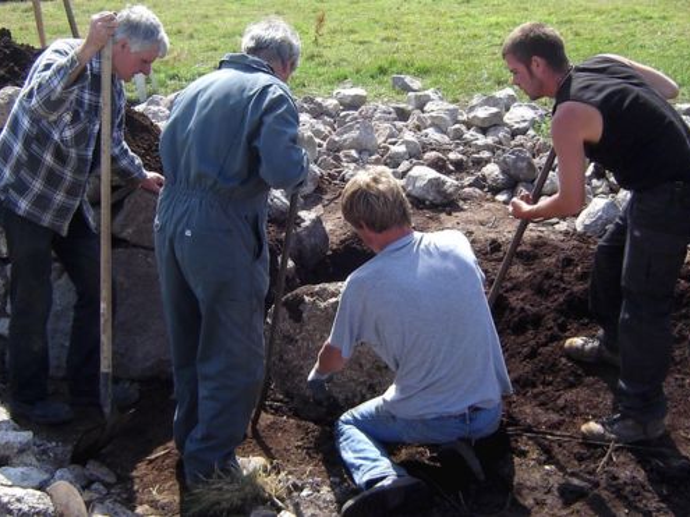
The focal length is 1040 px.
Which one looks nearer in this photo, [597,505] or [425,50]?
[597,505]

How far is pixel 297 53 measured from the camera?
14.5 ft

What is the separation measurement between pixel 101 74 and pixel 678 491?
320 cm

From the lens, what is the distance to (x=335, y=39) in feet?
45.4

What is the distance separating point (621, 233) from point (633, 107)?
2.82 feet

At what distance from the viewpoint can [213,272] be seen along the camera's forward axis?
4.24 metres

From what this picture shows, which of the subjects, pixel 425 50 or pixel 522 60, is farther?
pixel 425 50

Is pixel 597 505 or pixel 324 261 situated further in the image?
pixel 324 261

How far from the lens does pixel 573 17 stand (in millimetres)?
15045

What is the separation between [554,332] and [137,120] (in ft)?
9.70

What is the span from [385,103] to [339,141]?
1.61 m

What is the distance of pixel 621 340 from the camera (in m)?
4.77

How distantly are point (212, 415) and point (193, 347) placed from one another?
0.36 m

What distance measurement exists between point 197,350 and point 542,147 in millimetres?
4614

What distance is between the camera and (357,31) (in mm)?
14507

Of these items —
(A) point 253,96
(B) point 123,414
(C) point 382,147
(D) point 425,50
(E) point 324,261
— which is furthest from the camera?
(D) point 425,50

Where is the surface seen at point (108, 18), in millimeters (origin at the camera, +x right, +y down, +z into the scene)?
(-1034, -1046, 4537)

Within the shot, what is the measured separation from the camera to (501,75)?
1127 cm

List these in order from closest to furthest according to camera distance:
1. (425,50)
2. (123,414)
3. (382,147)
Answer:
(123,414)
(382,147)
(425,50)

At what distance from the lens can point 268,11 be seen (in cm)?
1687

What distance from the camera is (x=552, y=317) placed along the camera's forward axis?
5.79 metres

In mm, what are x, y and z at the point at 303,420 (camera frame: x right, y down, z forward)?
(-215, 831, 5364)

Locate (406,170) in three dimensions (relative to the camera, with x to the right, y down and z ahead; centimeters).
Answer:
(47, -68, 811)
